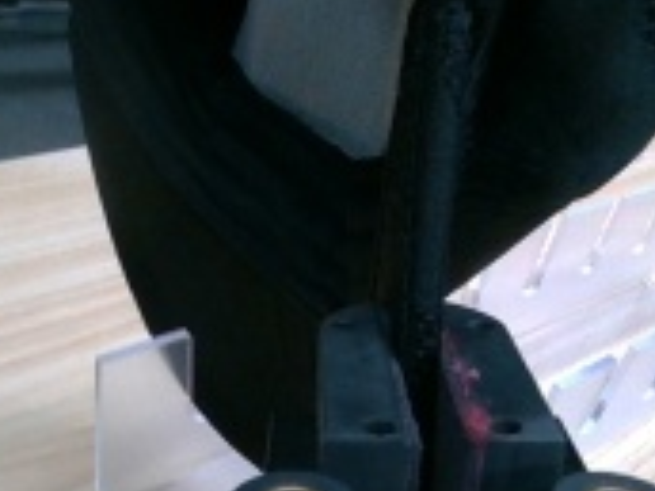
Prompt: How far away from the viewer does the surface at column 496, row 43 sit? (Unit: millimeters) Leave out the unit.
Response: 92

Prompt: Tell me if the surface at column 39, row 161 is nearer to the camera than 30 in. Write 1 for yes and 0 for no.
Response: 1

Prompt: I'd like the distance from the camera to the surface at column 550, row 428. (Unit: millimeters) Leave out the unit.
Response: 79

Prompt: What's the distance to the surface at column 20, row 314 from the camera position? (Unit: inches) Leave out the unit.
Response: 12.5

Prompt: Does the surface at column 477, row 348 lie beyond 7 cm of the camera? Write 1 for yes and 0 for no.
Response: 1

